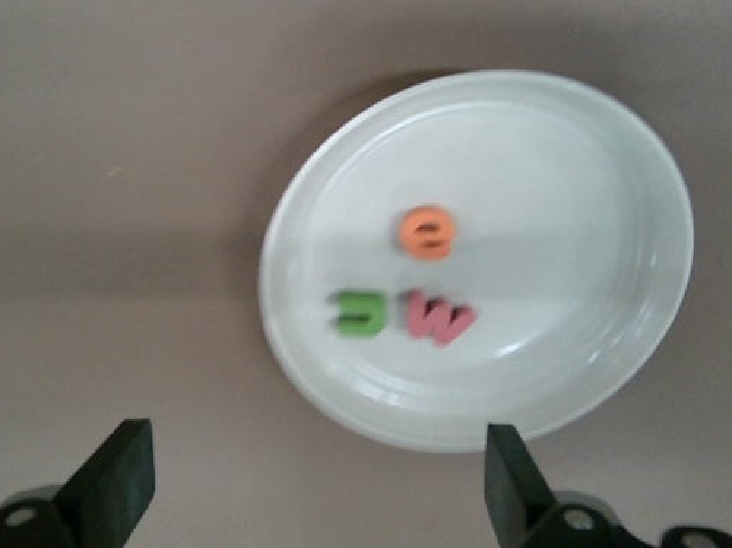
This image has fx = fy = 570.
Would you say the beige plate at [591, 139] is left or right of the gripper? Reply in plain English. For the beige plate, it's right.
How far ahead along the tool axis is the beige plate from the TCP, in centimeters? Reply in plain English. Roughly 9.0 cm.
